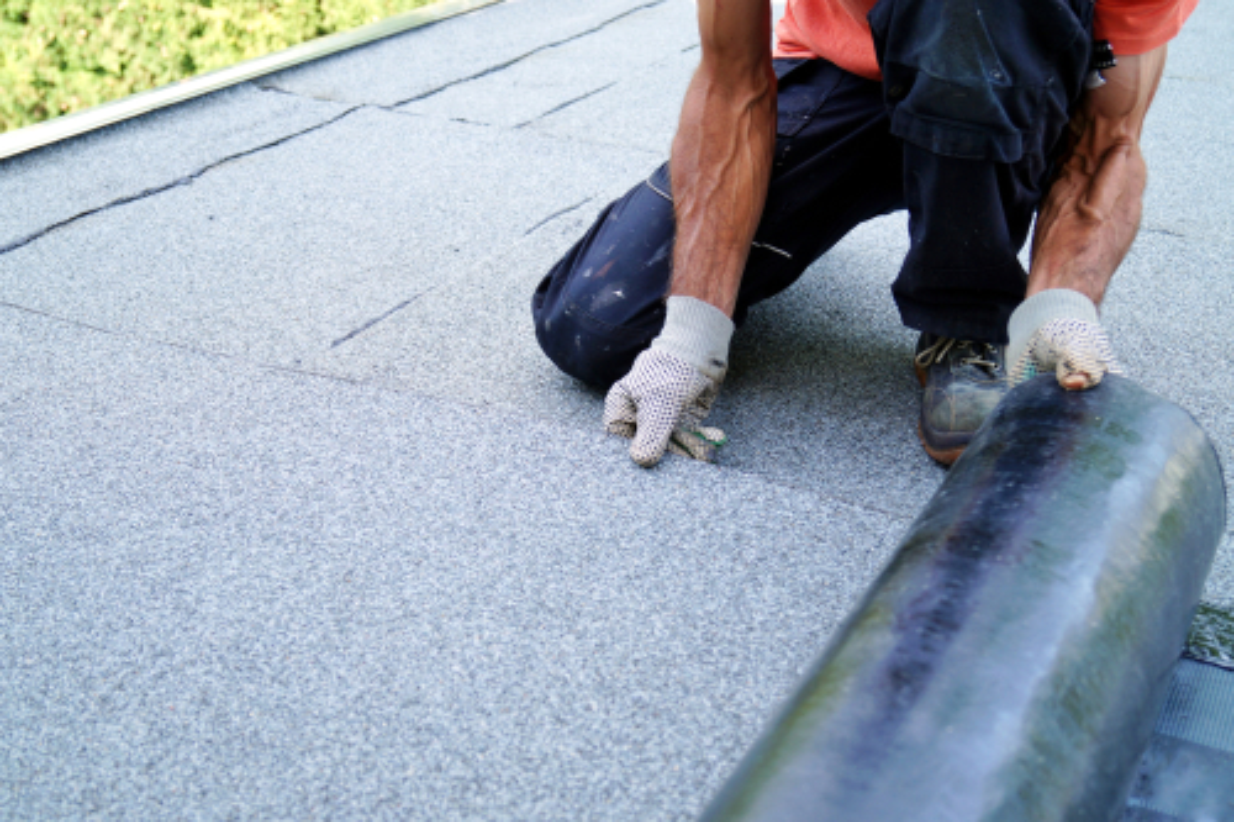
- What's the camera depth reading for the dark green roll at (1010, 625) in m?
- 1.26 meters
